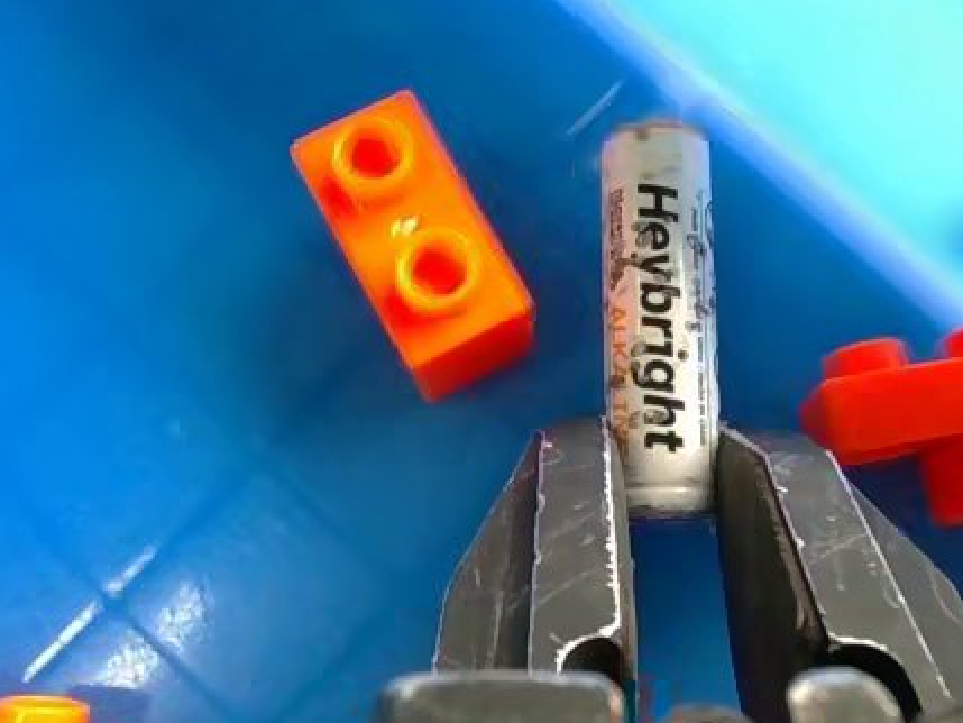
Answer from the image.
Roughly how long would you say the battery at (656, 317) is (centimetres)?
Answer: 4.7 centimetres.
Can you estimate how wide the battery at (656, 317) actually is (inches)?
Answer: 0.5 inches.
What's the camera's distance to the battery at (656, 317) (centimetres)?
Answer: 10.2 centimetres.
